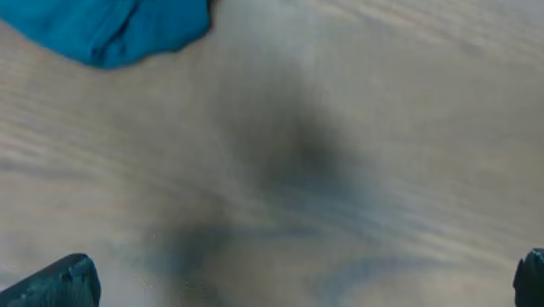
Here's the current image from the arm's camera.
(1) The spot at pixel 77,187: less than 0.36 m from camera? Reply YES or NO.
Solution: YES
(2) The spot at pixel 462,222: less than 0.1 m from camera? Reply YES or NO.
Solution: NO
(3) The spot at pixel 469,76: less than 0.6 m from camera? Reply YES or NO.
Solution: YES
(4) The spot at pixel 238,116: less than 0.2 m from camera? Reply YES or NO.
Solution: NO
